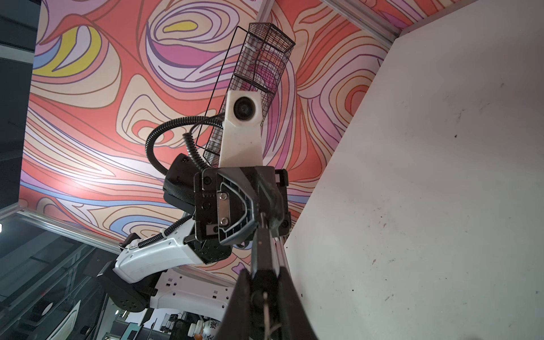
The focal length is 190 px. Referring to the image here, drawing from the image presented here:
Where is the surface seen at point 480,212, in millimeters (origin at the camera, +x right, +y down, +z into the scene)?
(269, 50, 233)

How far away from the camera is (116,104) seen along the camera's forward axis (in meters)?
0.609

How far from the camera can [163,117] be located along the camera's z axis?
628 millimetres

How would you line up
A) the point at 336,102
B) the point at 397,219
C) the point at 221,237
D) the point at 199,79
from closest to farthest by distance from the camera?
the point at 221,237
the point at 397,219
the point at 199,79
the point at 336,102

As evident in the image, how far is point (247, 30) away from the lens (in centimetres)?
53.3

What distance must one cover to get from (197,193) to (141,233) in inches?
28.01

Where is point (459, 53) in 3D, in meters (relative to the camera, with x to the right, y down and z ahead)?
(0.358, -0.195, 0.342)

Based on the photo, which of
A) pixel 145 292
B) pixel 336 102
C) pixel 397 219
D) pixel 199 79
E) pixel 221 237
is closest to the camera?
pixel 221 237

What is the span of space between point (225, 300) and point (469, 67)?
61.8 cm

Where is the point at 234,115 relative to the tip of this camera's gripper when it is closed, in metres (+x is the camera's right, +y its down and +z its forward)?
(-0.025, -0.100, 0.093)

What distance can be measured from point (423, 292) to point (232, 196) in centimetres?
28.9

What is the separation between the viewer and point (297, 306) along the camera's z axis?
0.203ft

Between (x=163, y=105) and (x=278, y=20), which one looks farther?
(x=163, y=105)

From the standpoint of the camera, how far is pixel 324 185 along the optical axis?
1.970 feet

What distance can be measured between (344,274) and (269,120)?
1.531ft

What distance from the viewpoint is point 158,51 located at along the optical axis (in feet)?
1.891

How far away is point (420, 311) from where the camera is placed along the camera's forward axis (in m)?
0.249

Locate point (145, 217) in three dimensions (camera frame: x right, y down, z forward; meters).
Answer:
(-0.442, 0.171, 0.724)

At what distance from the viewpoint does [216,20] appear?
0.563 m

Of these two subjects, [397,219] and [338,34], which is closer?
[397,219]

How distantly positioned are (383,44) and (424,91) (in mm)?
310

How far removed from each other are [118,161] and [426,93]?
2.881 ft

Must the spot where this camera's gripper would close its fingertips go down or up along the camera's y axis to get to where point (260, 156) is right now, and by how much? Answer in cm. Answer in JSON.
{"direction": "up", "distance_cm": 6.3}

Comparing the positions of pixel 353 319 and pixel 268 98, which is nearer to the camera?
pixel 353 319

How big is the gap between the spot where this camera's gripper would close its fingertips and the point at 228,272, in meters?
0.818

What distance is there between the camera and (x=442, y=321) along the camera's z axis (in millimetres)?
226

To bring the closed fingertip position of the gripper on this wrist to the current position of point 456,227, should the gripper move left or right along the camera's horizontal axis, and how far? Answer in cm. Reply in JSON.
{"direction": "right", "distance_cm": 25.7}
